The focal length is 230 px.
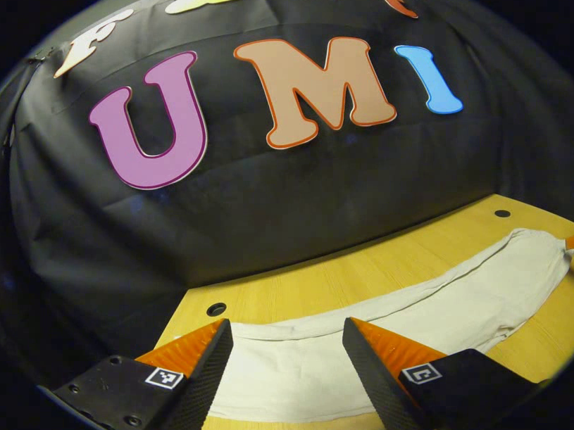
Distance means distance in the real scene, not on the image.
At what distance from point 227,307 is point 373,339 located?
1.559ft

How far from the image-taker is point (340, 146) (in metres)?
0.453

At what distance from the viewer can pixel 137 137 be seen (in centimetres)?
38.8

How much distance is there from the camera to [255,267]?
0.567 metres

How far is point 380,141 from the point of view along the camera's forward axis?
454mm

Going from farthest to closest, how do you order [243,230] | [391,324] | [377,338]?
[243,230], [391,324], [377,338]

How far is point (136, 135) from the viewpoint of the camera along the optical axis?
0.386m

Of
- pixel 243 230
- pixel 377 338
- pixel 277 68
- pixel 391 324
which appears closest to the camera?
pixel 377 338

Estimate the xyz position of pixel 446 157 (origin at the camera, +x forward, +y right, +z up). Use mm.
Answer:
(478, 428, 181)

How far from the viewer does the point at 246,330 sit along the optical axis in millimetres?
382

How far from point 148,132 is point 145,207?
19.6 cm

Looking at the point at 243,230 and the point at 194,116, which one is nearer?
the point at 194,116

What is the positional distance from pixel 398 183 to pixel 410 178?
1.45 inches

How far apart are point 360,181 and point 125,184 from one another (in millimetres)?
551

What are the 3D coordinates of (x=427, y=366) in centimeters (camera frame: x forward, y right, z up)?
(6.1, 6.1, -7.2)

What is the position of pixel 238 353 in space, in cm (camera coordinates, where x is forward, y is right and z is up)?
(32.0, -8.6, -27.6)

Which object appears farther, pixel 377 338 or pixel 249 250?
pixel 249 250

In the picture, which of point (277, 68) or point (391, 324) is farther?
point (277, 68)

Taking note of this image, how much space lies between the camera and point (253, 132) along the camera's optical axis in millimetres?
423

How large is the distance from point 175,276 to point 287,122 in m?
0.523

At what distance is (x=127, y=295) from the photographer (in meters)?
0.506

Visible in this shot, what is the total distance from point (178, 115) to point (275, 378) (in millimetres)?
558

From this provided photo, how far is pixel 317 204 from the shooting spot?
19.94 inches
